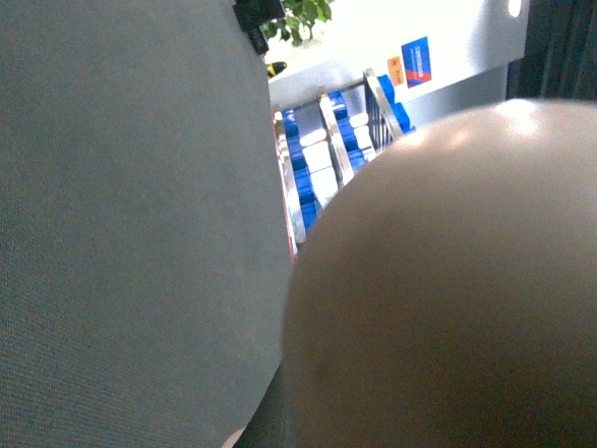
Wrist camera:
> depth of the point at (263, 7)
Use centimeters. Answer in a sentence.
The camera is separated from the point at (263, 7) by 118.6 cm.
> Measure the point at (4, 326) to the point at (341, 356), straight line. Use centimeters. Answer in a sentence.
Between the point at (4, 326) and the point at (341, 356), the distance is 21.5 cm.
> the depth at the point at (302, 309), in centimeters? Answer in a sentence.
Relative to the camera, the point at (302, 309) sits at a depth of 8.0 cm.
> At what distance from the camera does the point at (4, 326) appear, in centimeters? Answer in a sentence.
The depth of the point at (4, 326) is 21.2 cm.
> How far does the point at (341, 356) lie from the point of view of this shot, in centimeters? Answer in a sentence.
Relative to the camera, the point at (341, 356) sits at a depth of 7.1 cm.
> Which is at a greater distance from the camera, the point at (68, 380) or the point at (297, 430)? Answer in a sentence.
Of the point at (68, 380) and the point at (297, 430), the camera is farther from the point at (68, 380).
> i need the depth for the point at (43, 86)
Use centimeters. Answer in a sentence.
The distance from the camera to the point at (43, 86) is 30.0 cm.
